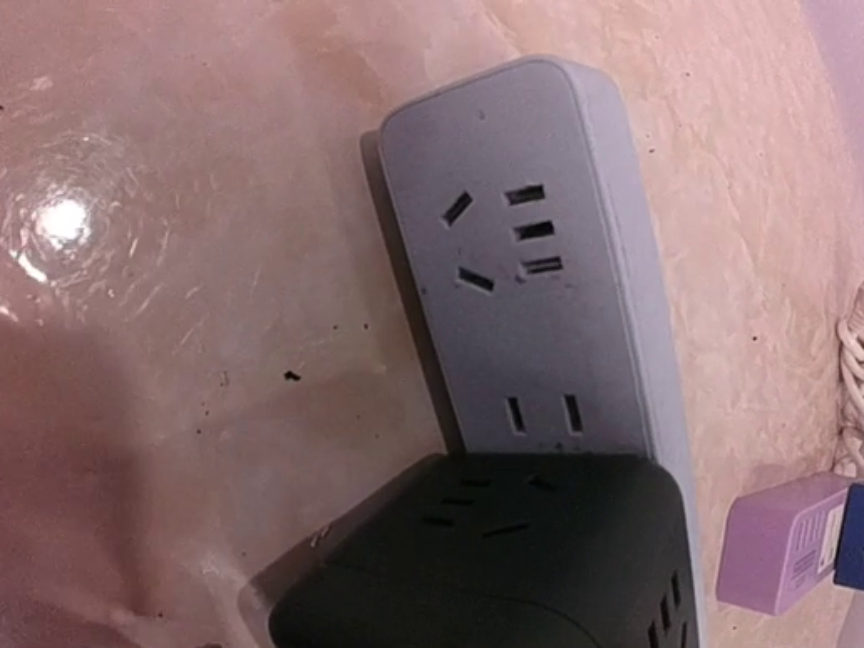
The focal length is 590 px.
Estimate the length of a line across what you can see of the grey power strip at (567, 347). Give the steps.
Actual span ≈ 4.3 cm
Edge pixels: (446, 377), (669, 323)
Apparent span = √((669 - 446)² + (377 - 323)²) = 229 px
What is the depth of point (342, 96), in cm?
10.6
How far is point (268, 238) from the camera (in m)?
0.101
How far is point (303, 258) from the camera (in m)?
0.106
